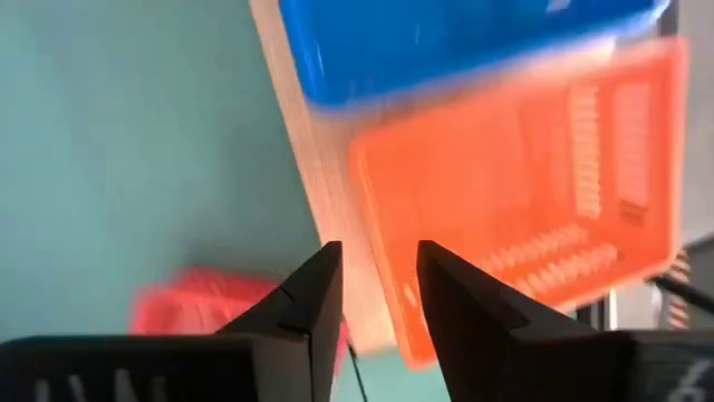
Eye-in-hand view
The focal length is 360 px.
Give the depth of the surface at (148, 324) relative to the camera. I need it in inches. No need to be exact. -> 8
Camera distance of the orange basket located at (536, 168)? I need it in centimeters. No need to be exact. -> 24
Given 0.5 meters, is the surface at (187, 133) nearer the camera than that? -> yes
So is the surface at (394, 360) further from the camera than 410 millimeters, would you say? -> no
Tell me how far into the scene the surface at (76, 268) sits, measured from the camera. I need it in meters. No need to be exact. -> 0.22
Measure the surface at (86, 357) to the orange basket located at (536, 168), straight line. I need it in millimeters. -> 253
